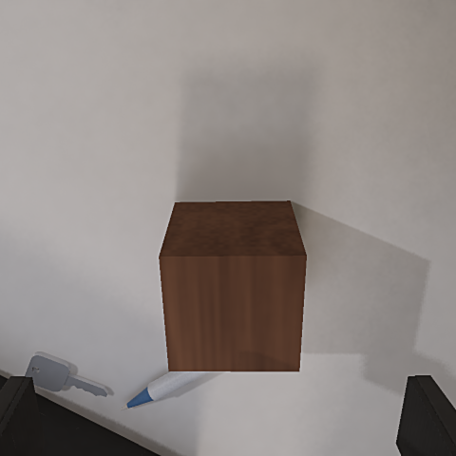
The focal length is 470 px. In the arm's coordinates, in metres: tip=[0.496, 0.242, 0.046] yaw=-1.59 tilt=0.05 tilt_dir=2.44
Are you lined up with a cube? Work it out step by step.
Cube: at (233, 287)
Going straight down, the gripper lands at: (222, 309)
Gap right in the image ≈ 0.004 m
Gap up in the image ≈ 0.009 m
Image right, in the arm's axes = (cos(yaw), sin(yaw)) = (cos(-1.59), sin(-1.59)) = (-0.019, -1.000)
Image up, in the arm's axes = (-sin(yaw), cos(yaw)) = (1.000, -0.019)
Move = gap right · image right + gap up · image up = 0.004 · (-0.019, -1.000) + 0.009 · (1.000, -0.019) = (0.009, -0.004) m
New position = tip + move = (0.496, 0.242) + (0.009, -0.004) = (0.505, 0.238) m
Distance to move = √(0.009² + (-0.004)²) = 0.010 m
Lined up (within 0.02 m)? 0.010 < 0.02, so yes
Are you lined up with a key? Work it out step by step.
Key: at (58, 375)
Going straight down, the gripper lands at: (222, 309)
Gap right in the image ≈ -0.085 m
Gap up in the image ≈ -0.072 m
Image right, in the arm's axes = (cos(yaw), sin(yaw)) = (cos(-1.59), sin(-1.59)) = (-0.019, -1.000)
Image up, in the arm's axes = (-sin(yaw), cos(yaw)) = (1.000, -0.019)
Move = gap right · image right + gap up · image up = -0.085 · (-0.019, -1.000) + (-0.072) · (1.000, -0.019) = (-0.070, 0.086) m
New position = tip + move = (0.496, 0.242) + (-0.070, 0.086) = (0.426, 0.328) m
Distance to move = √((-0.070)² + 0.086²) = 0.111 m
Lined up (within 0.02 m)? 0.111 ≥ 0.02, so no
